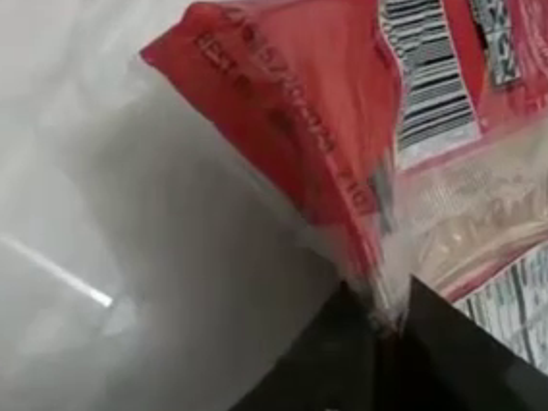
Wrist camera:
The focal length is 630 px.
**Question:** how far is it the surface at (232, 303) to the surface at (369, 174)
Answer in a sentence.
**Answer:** The real-world distance between the surface at (232, 303) and the surface at (369, 174) is approximately 39mm.

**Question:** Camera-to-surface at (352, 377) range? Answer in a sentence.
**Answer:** From where the picture was taken, the surface at (352, 377) is about 69mm away.

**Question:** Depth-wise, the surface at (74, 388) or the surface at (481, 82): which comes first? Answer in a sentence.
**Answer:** Looking at the surface at (74, 388) and the surface at (481, 82), what sits nearer the lens is the surface at (74, 388).

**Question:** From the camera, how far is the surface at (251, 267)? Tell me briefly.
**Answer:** The surface at (251, 267) appears at a camera distance of 124mm.

